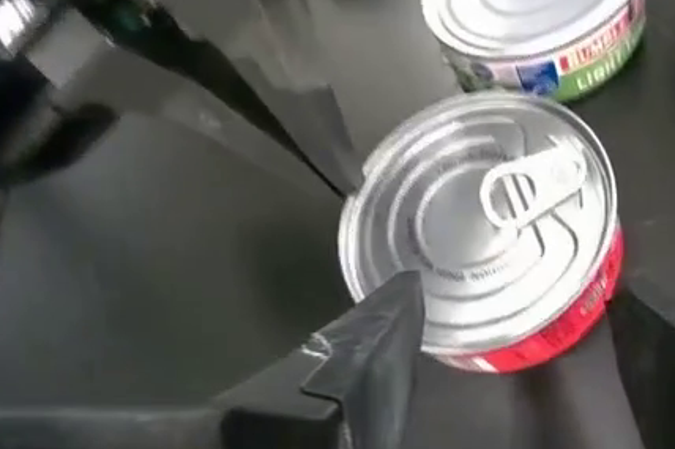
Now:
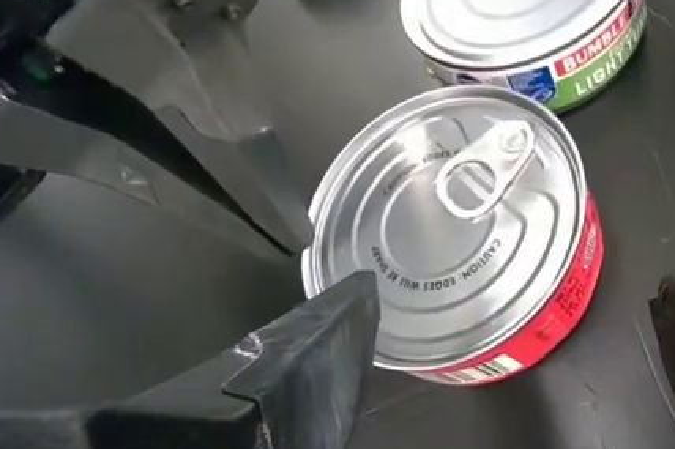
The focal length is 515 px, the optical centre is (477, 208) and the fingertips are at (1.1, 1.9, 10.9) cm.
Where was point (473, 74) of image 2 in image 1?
[486, 64]
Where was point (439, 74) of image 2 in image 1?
[454, 63]
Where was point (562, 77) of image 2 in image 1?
[565, 72]
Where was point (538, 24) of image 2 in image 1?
[546, 22]
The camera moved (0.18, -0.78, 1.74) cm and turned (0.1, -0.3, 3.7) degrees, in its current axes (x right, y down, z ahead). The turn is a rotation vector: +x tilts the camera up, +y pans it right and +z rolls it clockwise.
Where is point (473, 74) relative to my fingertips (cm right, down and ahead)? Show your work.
Match in image 1: (486, 64)
Lens distortion: small
With the camera's turn undone = (486, 64) rotated by (-0.1, 0.3, -3.7) degrees = (479, 65)
Shift in y = 65 − 74 = -9 px, too small to triangulate
Depth by eye ≈ 16.5 cm
Right of the camera = (x − centre x) × depth ÷ focal length = (473 − 477) × 16.5 ÷ 515 = -0.1 cm
Down from the camera = (y − centre y) × depth ÷ focal length = (74 − 208) × 16.5 ÷ 515 = -4.3 cm
Offset = (right, down, depth) − fingertips = (-0.1, -4.3, 16.5) − (1.1, 1.9, 10.9) = (-1.2, -6.2, 5.6) cm
Would the fingertips close on that exact spot? no
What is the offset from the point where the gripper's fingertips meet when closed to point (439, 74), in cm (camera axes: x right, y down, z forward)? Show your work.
Match in image 1: (454, 63)
Lens distortion: small
With the camera's turn undone = (454, 63) rotated by (-0.1, 0.3, -3.7) degrees = (447, 66)
Shift in x = 447 − 439 = 8 px, too small to triangulate
Depth by eye ≈ 18.0 cm
Right of the camera = (x − centre x) × depth ÷ focal length = (439 − 477) × 18.0 ÷ 515 = -1.3 cm
Down from the camera = (y − centre y) × depth ÷ focal length = (74 − 208) × 18.0 ÷ 515 = -4.7 cm
Offset = (right, down, depth) − fingertips = (-1.3, -4.7, 18.0) − (1.1, 1.9, 10.9) = (-2.4, -6.6, 7.1) cm
Would the fingertips close on that exact spot? no
